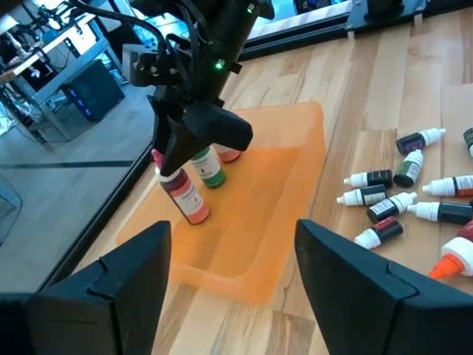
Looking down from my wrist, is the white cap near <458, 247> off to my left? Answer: No
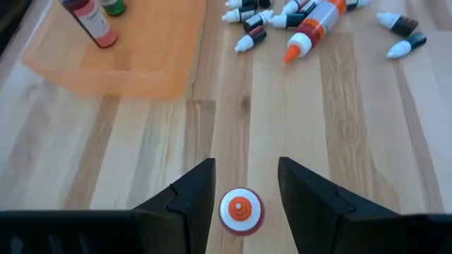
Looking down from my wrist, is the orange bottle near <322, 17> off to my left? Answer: No
